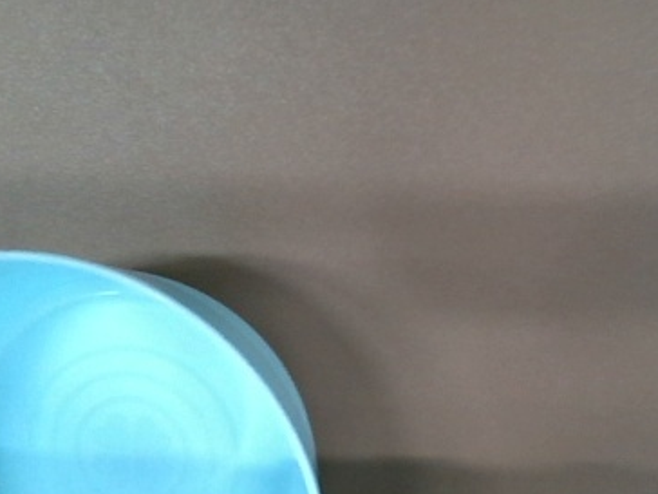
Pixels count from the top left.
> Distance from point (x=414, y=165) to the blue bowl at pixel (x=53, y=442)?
11.6 cm
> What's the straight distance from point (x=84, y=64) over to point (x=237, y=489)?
11.2 cm
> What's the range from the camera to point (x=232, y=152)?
17.5 cm
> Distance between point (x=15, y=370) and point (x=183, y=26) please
9.4 cm
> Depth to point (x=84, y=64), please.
17.9 cm
